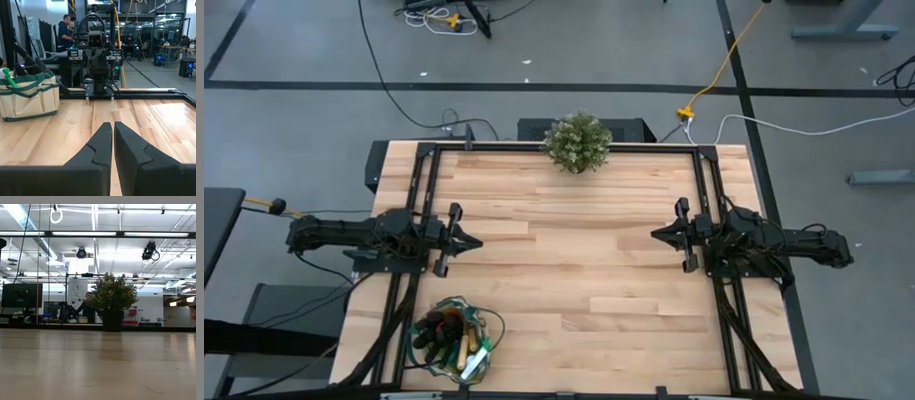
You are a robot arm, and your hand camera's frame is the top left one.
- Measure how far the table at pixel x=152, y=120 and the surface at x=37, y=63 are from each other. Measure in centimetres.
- roughly 43.7 centimetres
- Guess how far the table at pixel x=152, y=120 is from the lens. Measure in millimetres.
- roughly 565 millimetres
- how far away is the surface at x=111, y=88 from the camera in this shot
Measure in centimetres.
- roughly 77.7 centimetres
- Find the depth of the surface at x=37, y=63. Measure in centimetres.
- roughly 61.9 centimetres
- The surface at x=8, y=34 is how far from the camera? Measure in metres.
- roughly 0.676 metres
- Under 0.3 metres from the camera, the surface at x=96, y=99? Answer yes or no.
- no
